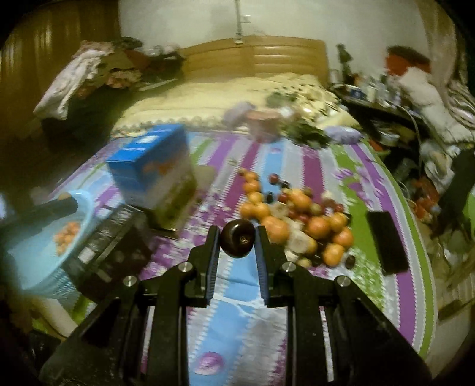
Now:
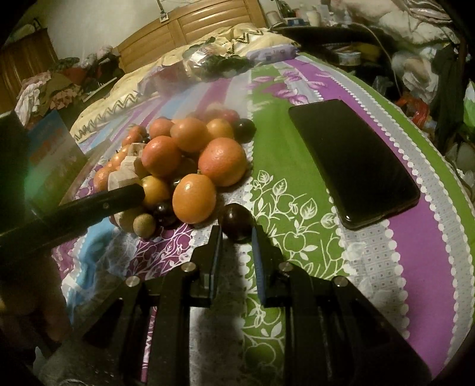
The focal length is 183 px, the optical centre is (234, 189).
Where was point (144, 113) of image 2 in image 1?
[237, 149]
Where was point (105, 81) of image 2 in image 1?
[165, 78]
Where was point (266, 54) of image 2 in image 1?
[342, 136]
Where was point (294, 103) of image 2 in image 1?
[367, 207]
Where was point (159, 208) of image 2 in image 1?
[316, 256]
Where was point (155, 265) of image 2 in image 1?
hidden
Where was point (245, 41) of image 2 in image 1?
[326, 113]
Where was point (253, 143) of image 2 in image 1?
[351, 229]
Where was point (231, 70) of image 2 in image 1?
[315, 142]
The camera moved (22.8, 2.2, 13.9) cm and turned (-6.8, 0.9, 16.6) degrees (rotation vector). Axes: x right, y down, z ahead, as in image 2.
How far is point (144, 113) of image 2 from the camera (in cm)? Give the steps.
Match in image 1: (237, 149)
Lens distortion: too large to triangulate
Estimated depth ~ 48.2 cm
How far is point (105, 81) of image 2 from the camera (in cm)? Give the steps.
Match in image 1: (165, 78)
Lens distortion: too large to triangulate
Estimated depth ~ 119.1 cm
